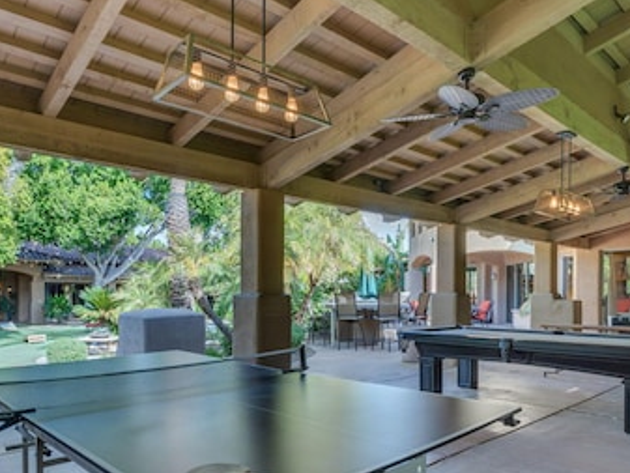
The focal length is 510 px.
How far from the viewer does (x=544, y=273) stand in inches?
505

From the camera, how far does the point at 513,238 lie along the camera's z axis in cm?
1151

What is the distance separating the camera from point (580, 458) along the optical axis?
13.9 ft

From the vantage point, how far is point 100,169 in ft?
50.0

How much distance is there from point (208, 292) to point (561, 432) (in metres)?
6.85

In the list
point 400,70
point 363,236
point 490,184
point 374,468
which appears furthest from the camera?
point 363,236

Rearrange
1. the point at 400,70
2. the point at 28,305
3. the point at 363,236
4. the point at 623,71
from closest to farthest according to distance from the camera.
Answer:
1. the point at 400,70
2. the point at 623,71
3. the point at 363,236
4. the point at 28,305

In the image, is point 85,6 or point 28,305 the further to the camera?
point 28,305

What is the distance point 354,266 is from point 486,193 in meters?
3.06

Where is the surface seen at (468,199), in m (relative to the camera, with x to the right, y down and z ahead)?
(2.77, -0.62, 9.78)

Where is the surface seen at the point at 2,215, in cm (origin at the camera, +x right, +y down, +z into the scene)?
(-713, -43, 1133)

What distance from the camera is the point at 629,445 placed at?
4633mm

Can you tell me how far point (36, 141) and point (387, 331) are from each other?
1014 centimetres

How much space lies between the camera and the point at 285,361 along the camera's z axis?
654cm

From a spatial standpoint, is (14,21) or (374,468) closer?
(374,468)

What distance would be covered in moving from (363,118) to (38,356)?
377 inches

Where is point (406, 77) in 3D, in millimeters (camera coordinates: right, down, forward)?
(809, -1411, 4937)

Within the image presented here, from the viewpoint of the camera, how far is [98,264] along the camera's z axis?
16.0 m

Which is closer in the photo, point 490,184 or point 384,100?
point 384,100

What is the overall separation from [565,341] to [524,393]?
180cm

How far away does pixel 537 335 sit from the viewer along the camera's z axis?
6057mm

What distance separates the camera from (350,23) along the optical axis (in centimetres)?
457

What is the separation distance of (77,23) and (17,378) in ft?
8.50
